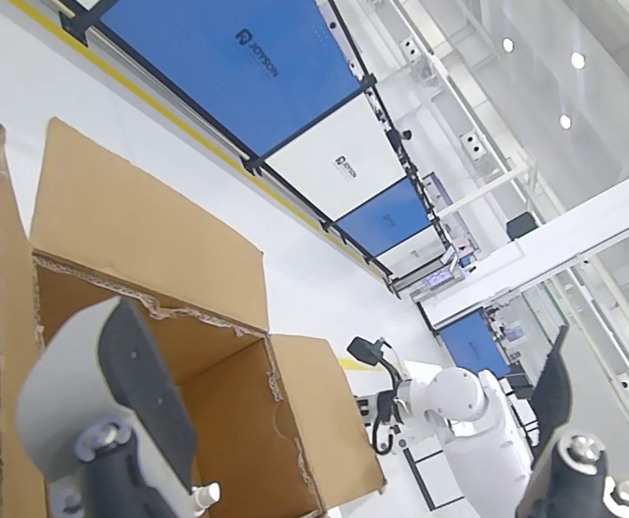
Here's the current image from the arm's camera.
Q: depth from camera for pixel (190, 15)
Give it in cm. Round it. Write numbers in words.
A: two hundred thirty centimetres
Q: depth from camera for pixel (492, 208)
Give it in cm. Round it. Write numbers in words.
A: six hundred fifty-three centimetres
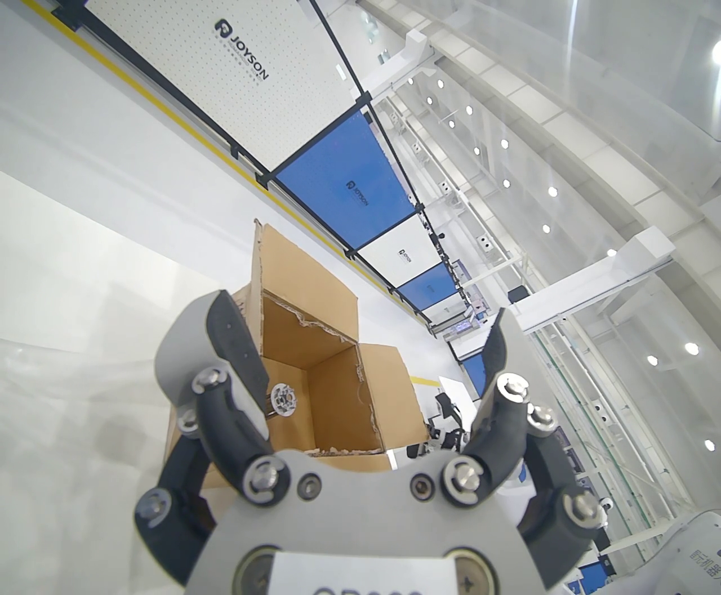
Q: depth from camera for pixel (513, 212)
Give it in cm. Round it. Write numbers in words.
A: six hundred fifty-two centimetres
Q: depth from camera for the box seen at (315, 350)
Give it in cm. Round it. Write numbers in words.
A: fifty-nine centimetres
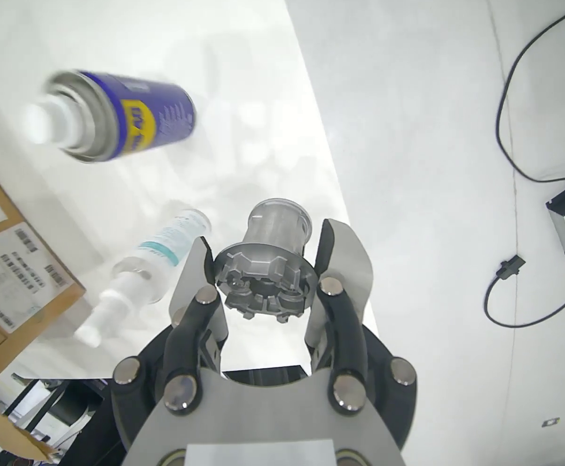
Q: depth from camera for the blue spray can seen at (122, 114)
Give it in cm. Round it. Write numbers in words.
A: eleven centimetres
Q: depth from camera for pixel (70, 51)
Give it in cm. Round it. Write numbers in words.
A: sixteen centimetres
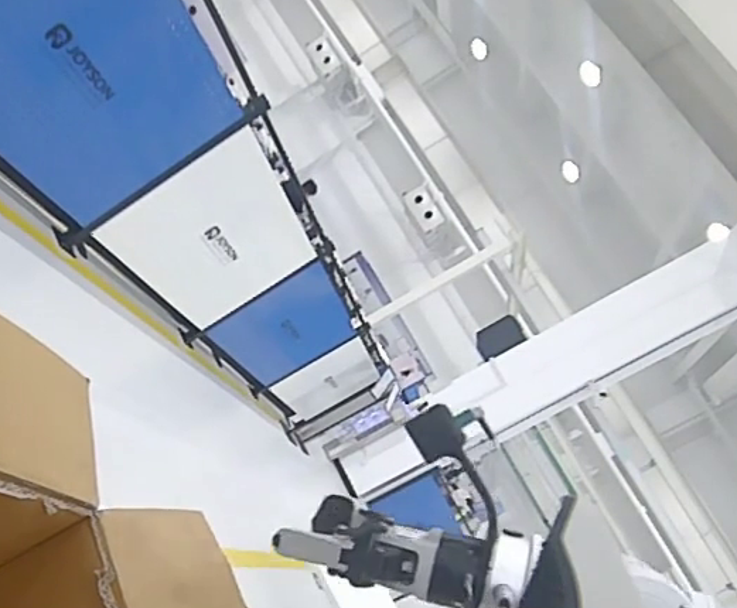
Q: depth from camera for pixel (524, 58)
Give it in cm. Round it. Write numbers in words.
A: six hundred seventy-two centimetres
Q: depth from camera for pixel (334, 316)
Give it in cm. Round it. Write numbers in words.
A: four hundred eighty-one centimetres
